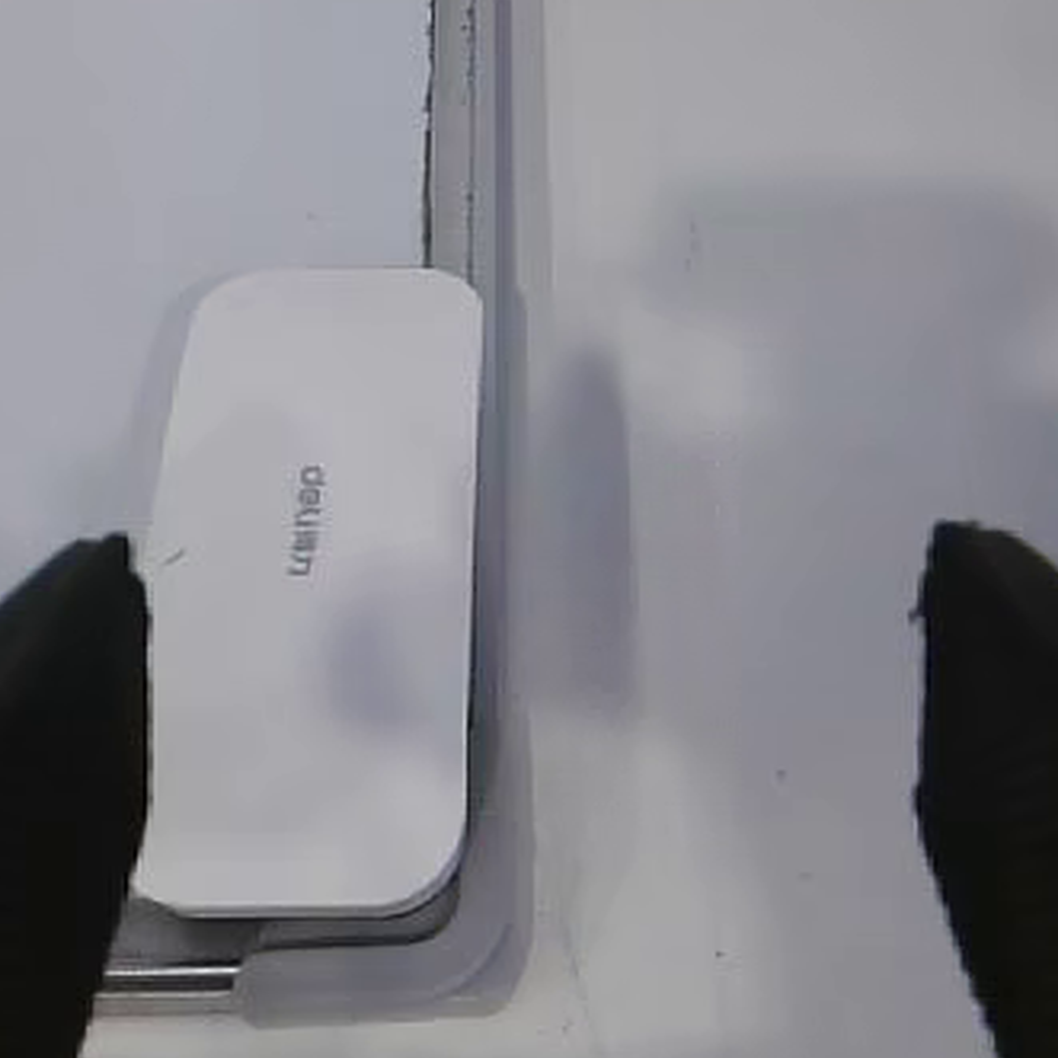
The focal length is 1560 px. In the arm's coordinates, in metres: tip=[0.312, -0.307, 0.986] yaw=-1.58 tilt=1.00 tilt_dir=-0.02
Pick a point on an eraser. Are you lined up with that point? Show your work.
Eraser: at (311, 592)
Going straight down, the gripper lands at: (497, 1025)
Error right in the picture: about -0.034 m
Error up in the picture: about 0.066 m
Picture right, in the arm's axes = (cos(yaw), sin(yaw)) = (cos(-1.58), sin(-1.58)) = (-0.009, -1.000)
Picture up, in the arm's axes = (-sin(yaw), cos(yaw)) = (1.000, -0.009)
Move = error right * picture right + error up * picture up = -0.034 * (-0.009, -1.000) + 0.066 * (1.000, -0.009) = (0.066, 0.033) m
Goal = tip + move = (0.312, -0.307) + (0.066, 0.033) = (0.378, -0.274) m
Length of the move = sqrt(0.066^2 + 0.033^2) = 0.074 m
Lined up (within 0.02 m)? 0.074 >= 0.02, so no
